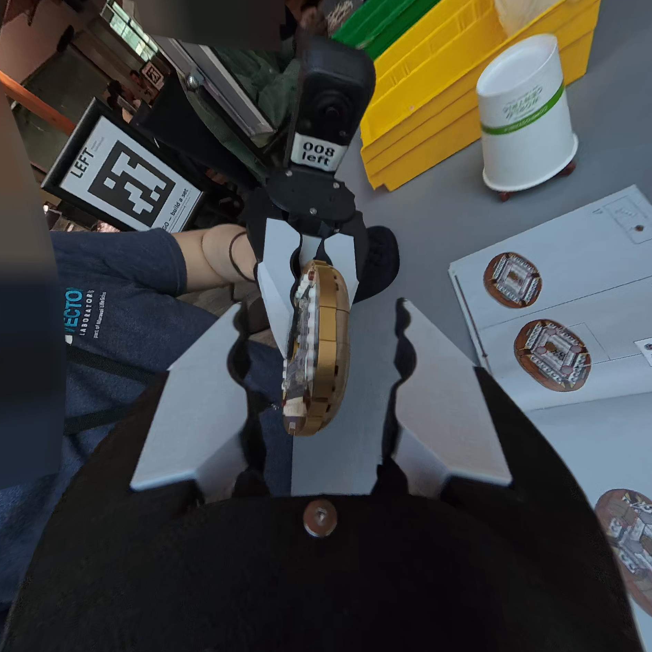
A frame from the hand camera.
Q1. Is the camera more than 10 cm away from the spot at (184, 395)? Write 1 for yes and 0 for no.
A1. 0

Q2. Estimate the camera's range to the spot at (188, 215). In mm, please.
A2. 846 mm

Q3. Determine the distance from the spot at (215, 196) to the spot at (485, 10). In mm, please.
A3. 1582 mm

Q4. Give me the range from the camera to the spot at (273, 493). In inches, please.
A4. 15 in

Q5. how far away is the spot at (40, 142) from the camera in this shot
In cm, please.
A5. 444 cm

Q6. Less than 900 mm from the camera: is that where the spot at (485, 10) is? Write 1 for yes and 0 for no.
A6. 1

